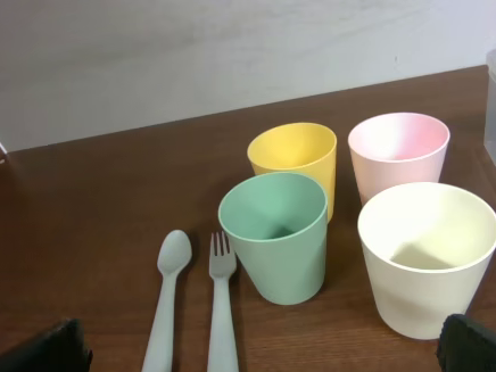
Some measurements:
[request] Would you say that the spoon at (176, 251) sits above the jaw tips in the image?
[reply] Yes.
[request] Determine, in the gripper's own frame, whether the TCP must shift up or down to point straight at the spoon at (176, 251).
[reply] You'd move down.
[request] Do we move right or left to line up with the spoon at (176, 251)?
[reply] My answer: left.
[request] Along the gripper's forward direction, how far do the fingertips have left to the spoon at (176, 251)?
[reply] Still 230 millimeters.
